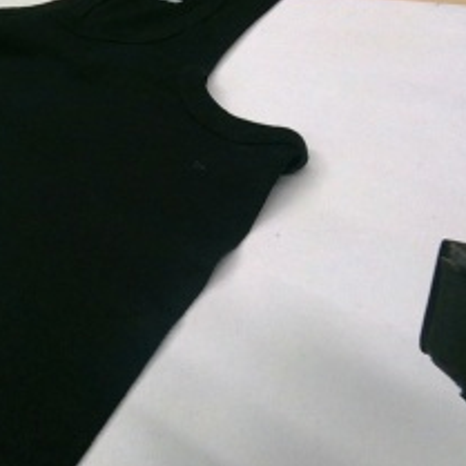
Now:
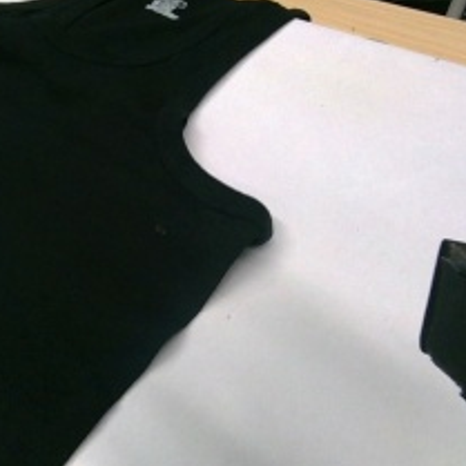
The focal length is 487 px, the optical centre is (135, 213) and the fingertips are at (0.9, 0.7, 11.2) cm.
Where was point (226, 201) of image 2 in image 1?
[258, 135]
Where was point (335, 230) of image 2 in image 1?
[369, 149]
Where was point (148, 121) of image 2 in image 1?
[170, 83]
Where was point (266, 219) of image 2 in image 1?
[301, 143]
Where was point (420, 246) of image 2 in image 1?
[453, 154]
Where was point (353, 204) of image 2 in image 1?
[382, 126]
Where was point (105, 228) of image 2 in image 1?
[143, 173]
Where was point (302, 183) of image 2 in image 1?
[329, 116]
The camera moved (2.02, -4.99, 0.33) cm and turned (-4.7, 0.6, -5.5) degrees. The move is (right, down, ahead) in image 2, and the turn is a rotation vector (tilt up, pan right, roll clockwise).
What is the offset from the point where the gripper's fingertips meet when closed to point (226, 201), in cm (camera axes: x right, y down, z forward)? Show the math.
In image 1: (258, 135)
Lens distortion: small
With the camera's turn undone = (258, 135) rotated by (4.7, -0.6, 5.5) degrees = (263, 106)
Shift in y = 106 - 201 = -95 px
Pixels from centre = 106 - 213 = -107 px
Depth = (focal length * move down - pixels from centre * move ahead) / shift = (487 * (-4.99) - (-107) * 0.33) / (-95) = (-2430.13 - (-35.31)) / (-95) = -2394.82 / (-95) = 25.2 cm
Right of the camera = (x - centre x) * depth / focal length = (226 - 135) * 25.2 / 487 = 4.7 cm
Down from the camera = (y - centre y) * depth / focal length = (201 - 213) * 25.2 / 487 = -0.6 cm
Offset = (right, down, depth) - fingertips = (4.7, -0.6, 25.2) - (0.9, 0.7, 11.2) = (3.8, -1.3, 14.0) cm
Would the fingertips close on that exact spot? no
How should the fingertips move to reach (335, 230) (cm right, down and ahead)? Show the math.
In image 1: (369, 149)
Lens distortion: small
With the camera's turn undone = (369, 149) rotated by (4.7, -0.6, 5.5) degrees = (373, 131)
Shift in y = 131 - 230 = -99 px
Pixels from centre = 131 - 213 = -82 px
Depth = (focal length * move down - pixels from centre * move ahead) / shift = (487 * (-4.99) - (-82) * 0.33) / (-99) = (-2430.13 - (-27.06)) / (-99) = -2403.07 / (-99) = 24.3 cm
Right of the camera = (x - centre x) * depth / focal length = (335 - 135) * 24.3 / 487 = 10.0 cm
Down from the camera = (y - centre y) * depth / focal length = (230 - 213) * 24.3 / 487 = 0.8 cm
Offset = (right, down, depth) - fingertips = (10.0, 0.8, 24.3) - (0.9, 0.7, 11.2) = (9.1, 0.1, 13.1) cm
Would the fingertips close on that exact spot? no
